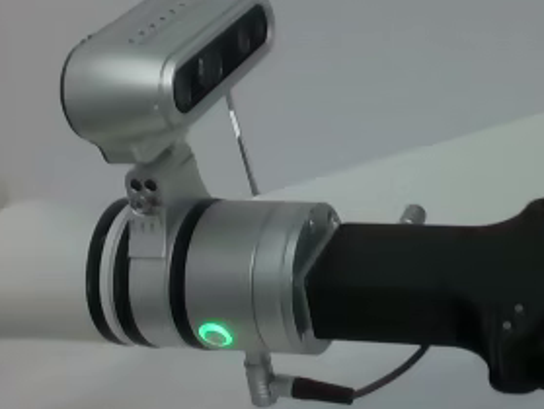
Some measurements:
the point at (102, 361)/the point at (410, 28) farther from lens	the point at (410, 28)
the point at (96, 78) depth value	408 millimetres
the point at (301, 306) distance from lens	426 millimetres
